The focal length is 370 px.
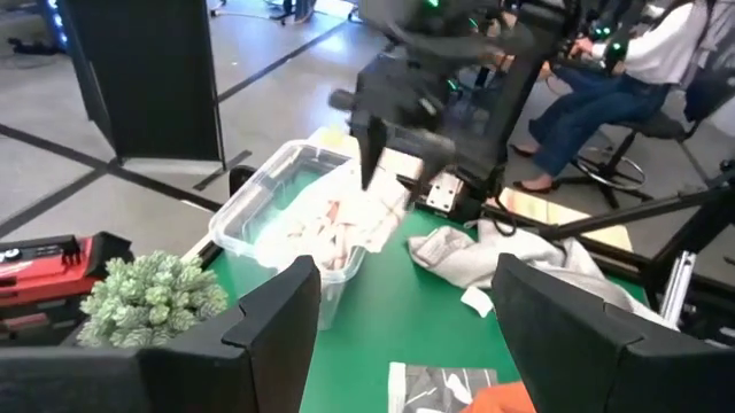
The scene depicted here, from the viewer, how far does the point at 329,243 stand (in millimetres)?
506

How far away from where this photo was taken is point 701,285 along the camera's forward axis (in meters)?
0.698

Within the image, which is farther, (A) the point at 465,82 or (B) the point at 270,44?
(B) the point at 270,44

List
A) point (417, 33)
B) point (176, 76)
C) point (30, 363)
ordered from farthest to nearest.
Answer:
point (176, 76)
point (417, 33)
point (30, 363)

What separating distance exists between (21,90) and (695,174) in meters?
4.722

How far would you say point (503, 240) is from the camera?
2.210ft

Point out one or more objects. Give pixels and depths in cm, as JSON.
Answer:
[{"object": "small green plant", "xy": [151, 291], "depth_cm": 36.4}, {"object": "chair", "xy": [645, 125], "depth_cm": 201.5}]

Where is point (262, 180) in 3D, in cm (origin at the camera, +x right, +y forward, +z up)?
(-15.8, 53.8, 4.2)

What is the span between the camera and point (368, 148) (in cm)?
39.6

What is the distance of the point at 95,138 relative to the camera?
211.7 centimetres

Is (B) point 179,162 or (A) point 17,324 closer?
(A) point 17,324

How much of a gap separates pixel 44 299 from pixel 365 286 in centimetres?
101.0

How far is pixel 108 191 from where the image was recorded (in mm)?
1822

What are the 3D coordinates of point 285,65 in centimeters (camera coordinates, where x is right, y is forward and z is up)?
(-75.5, 325.6, 126.5)

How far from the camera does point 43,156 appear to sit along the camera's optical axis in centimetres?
193.2

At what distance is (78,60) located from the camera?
1.726 m

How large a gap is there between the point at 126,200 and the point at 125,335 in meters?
1.734

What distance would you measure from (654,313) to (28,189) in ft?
7.883
